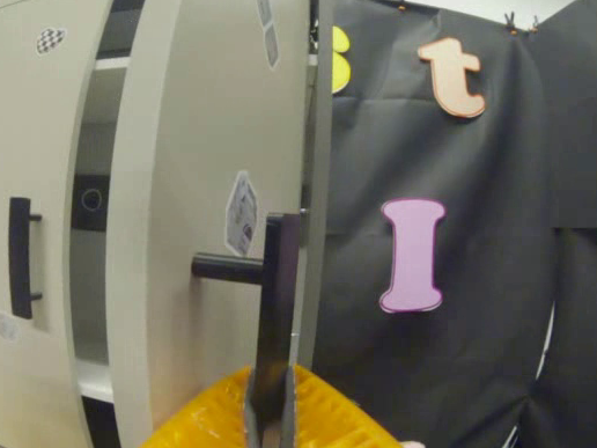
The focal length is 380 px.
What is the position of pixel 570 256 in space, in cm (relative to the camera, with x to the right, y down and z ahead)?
(73.7, 9.5, 79.8)

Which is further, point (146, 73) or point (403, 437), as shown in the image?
point (403, 437)

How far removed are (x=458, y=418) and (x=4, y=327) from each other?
1.146m

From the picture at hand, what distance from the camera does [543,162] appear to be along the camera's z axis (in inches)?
34.80

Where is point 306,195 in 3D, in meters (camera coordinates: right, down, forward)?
(0.007, -0.029, 0.332)

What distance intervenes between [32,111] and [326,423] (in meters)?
0.454

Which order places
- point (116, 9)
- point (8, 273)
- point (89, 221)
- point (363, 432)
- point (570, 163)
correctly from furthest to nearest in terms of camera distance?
point (570, 163), point (89, 221), point (116, 9), point (8, 273), point (363, 432)

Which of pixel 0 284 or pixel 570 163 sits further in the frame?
pixel 570 163

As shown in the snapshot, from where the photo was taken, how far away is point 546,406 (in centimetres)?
79.5

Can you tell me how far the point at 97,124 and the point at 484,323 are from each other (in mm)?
1057

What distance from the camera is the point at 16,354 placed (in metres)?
0.344

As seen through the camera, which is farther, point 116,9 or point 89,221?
point 89,221

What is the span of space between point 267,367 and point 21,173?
39.7 centimetres

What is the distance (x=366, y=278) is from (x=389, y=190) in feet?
0.812

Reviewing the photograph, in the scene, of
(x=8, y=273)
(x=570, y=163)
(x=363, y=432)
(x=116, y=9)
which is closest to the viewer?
(x=363, y=432)

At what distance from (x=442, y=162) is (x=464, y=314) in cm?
44.7

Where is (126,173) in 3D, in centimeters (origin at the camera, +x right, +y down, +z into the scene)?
(-5.3, -1.8, 10.6)

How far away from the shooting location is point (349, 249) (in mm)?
876

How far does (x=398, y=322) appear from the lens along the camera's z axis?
88.2cm

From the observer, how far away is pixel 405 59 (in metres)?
0.915

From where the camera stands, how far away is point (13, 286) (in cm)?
30.7

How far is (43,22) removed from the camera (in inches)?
13.15

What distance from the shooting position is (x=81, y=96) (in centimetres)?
34.2
